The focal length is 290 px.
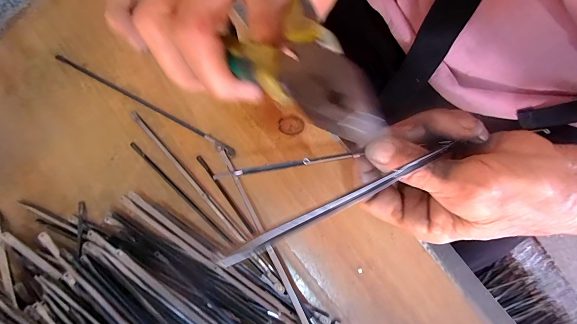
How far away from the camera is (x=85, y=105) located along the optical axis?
0.773 feet

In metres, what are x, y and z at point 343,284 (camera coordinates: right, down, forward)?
(0.042, 0.093, 0.219)

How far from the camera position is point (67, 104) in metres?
0.236

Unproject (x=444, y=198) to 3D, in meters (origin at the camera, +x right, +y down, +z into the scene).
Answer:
(0.085, 0.020, 0.158)

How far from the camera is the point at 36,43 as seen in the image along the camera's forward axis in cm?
24.4

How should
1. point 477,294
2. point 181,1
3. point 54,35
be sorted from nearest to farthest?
1. point 181,1
2. point 477,294
3. point 54,35

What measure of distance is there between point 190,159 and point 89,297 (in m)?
0.110

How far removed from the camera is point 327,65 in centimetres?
9.5

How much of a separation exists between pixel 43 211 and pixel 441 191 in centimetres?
27.8

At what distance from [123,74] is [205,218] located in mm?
140

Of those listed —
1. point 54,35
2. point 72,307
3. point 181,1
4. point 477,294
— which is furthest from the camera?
point 54,35

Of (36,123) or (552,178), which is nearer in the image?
(552,178)

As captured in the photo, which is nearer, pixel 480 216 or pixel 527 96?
pixel 480 216

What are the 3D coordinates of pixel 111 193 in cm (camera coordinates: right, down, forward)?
(-13.7, 2.4, 22.5)

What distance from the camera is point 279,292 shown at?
203mm

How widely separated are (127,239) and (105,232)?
0.020 meters

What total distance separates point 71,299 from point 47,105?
155 mm

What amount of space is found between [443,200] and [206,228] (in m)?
0.161

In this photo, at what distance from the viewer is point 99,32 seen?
0.250 meters

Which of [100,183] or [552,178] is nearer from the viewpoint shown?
[552,178]

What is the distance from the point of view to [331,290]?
0.217 metres

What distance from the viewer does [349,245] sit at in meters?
0.223

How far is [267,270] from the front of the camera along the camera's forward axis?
0.679 feet
